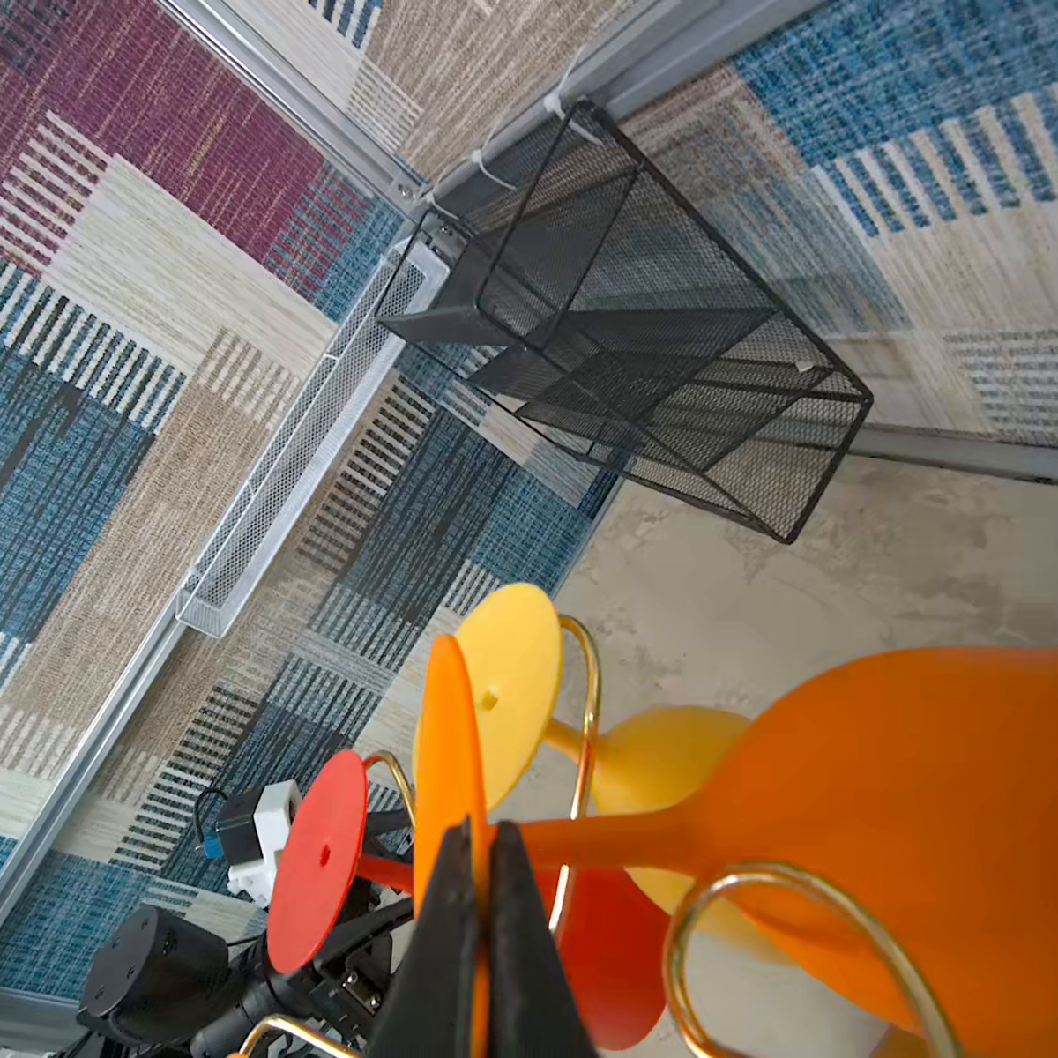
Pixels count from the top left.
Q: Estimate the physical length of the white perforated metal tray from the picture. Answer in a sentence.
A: The physical length of the white perforated metal tray comes to roughly 442 mm.
